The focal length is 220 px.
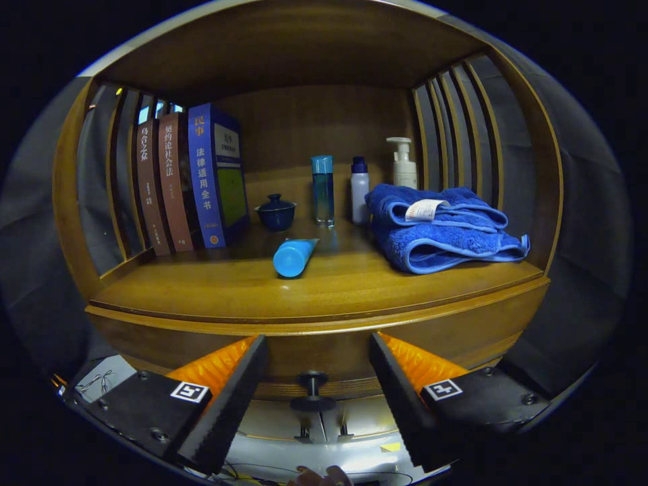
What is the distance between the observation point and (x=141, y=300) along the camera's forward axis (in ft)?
0.549

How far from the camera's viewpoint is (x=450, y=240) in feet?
0.654

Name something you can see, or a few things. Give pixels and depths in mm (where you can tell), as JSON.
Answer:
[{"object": "wooden countertop", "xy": [231, 287], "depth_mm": 203}, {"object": "tall clear blue bottle", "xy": [322, 191]}, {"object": "small dark blue lidded cup", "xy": [275, 211], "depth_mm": 377}, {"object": "blue tube", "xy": [293, 256], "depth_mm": 218}, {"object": "drawer", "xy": [326, 354], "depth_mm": 138}, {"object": "blue cap", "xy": [359, 190], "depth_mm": 386}]

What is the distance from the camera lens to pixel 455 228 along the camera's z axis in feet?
0.675

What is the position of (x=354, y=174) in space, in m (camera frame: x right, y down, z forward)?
(0.056, -0.144, 0.385)

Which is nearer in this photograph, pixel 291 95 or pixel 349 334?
pixel 349 334

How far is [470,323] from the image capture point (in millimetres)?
142

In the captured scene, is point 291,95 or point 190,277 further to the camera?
point 291,95

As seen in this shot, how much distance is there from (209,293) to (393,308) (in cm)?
16.9

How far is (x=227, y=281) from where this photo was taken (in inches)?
8.52

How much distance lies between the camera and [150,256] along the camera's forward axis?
295mm

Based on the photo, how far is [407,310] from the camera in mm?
156

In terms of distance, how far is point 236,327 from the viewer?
0.143 metres

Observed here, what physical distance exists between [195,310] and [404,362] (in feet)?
0.550

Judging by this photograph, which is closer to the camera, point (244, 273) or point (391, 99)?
point (244, 273)

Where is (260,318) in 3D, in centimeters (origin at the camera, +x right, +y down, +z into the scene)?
(-4.8, 6.5, 15.2)

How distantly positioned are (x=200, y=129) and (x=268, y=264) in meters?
0.265

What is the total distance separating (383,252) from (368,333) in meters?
0.157
